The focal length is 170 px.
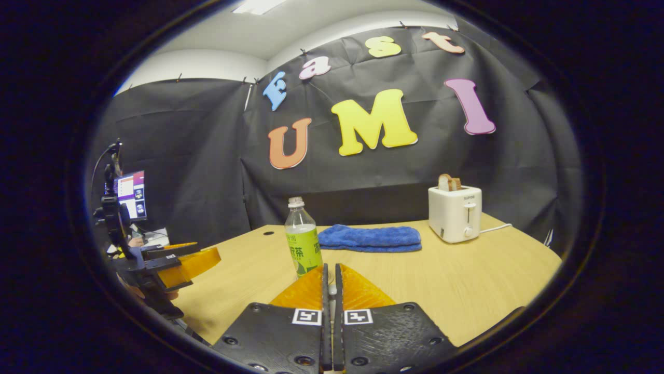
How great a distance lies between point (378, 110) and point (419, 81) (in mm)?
281

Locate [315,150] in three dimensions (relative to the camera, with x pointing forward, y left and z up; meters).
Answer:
(0.812, 0.090, 0.228)

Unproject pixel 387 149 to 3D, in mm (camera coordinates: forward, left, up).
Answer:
(646, -222, 196)

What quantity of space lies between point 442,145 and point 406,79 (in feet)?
1.339

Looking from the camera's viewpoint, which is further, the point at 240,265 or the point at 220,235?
the point at 220,235

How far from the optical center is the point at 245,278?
342mm

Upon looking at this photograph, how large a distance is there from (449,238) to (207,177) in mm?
1286

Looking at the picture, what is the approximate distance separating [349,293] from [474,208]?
42.3 centimetres

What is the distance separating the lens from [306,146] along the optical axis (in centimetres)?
84.0

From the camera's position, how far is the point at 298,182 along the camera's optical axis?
0.859m

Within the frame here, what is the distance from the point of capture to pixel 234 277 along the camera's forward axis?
34.3 cm

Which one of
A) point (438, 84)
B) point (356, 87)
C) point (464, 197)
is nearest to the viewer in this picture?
point (464, 197)

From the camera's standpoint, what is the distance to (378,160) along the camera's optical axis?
667 millimetres

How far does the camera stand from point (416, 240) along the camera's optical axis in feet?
1.293

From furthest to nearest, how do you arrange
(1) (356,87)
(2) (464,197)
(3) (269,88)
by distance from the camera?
(3) (269,88) > (1) (356,87) > (2) (464,197)

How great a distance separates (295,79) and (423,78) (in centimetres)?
83.9

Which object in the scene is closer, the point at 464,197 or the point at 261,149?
the point at 464,197

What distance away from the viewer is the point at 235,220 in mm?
981

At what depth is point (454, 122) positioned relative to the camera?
47.7cm

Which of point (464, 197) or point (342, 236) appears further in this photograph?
point (342, 236)

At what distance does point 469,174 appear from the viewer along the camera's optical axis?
1.595 feet

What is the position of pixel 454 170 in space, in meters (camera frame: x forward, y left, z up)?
(0.516, -0.464, 0.089)

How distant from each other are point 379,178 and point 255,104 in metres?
1.200
